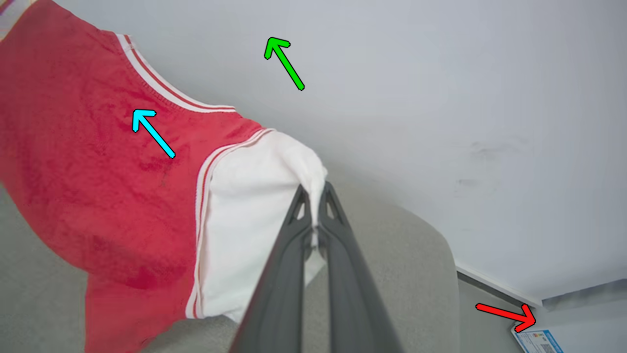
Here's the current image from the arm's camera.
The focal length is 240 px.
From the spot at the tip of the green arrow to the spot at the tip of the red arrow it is 112.2 centimeters.
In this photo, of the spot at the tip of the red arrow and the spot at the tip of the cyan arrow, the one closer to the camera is the spot at the tip of the cyan arrow.
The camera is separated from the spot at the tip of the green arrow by 48.1 centimeters.
